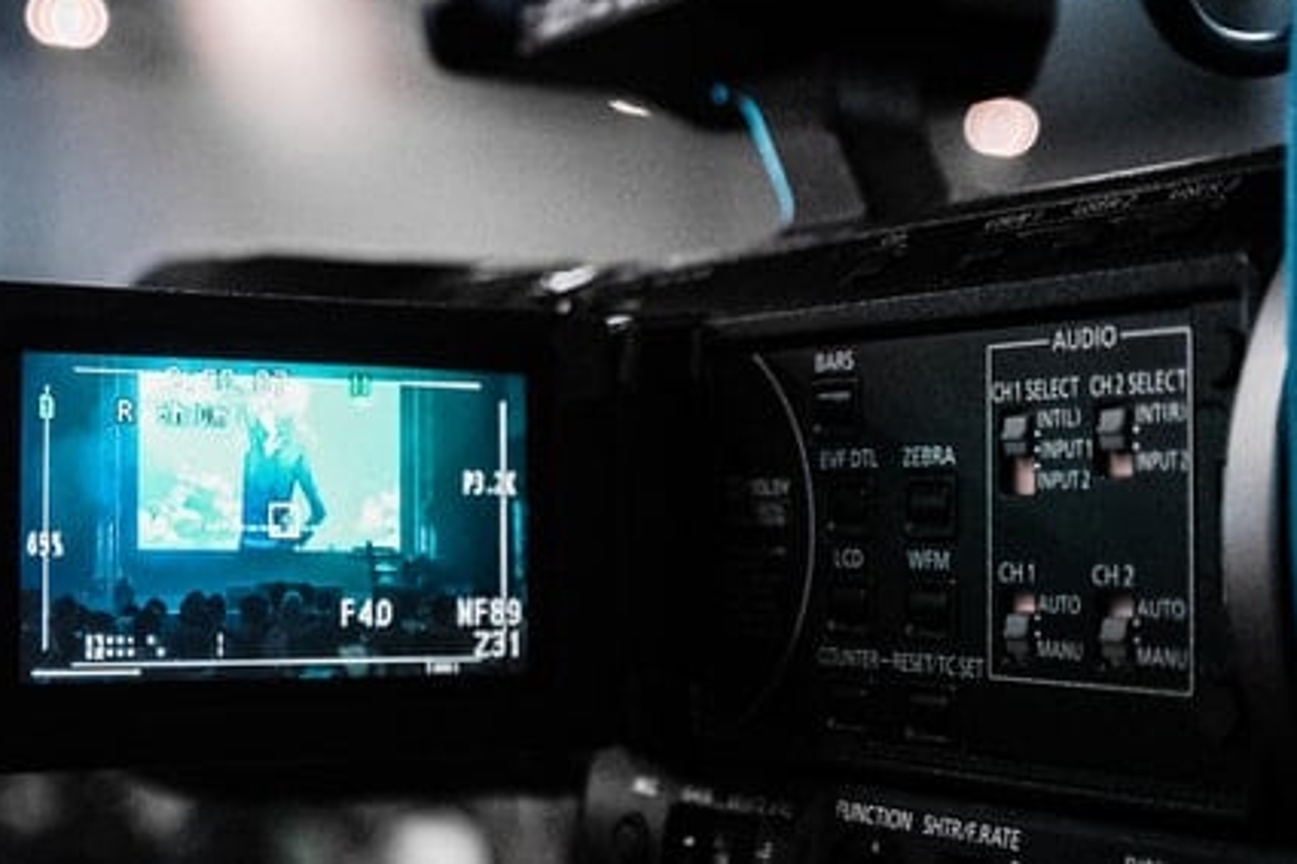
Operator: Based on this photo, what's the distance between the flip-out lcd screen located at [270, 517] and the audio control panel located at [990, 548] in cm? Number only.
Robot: 10.3
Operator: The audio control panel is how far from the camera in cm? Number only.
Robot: 51.1
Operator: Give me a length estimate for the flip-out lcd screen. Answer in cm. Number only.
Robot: 7.2
